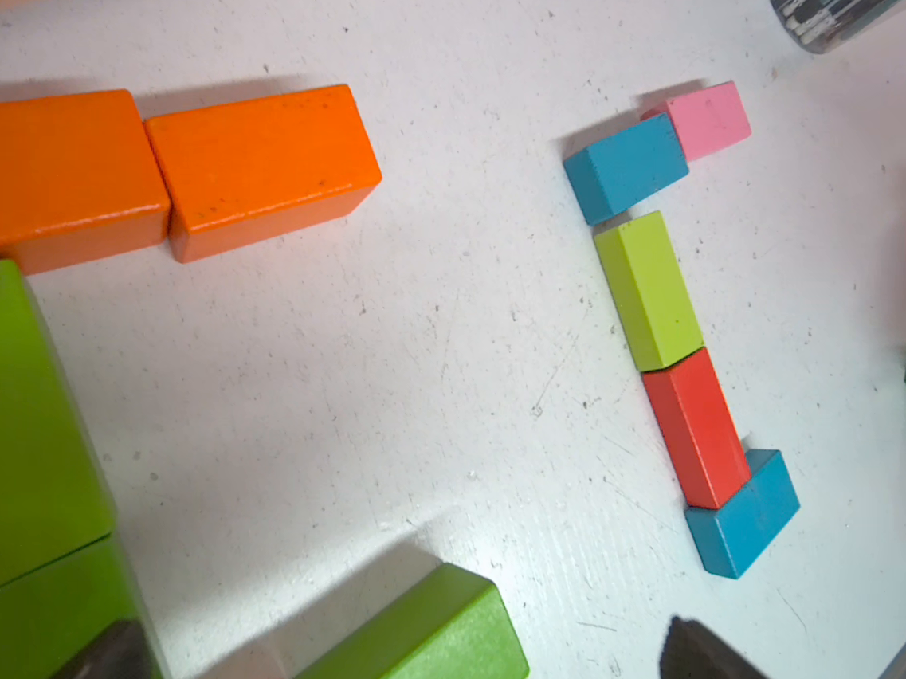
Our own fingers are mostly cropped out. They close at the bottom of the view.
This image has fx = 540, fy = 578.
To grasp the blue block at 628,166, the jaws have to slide right.
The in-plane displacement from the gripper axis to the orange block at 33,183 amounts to 8 cm to the left and 7 cm up.
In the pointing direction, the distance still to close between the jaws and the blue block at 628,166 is 17 cm.
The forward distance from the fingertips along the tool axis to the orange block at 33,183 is 6 cm.
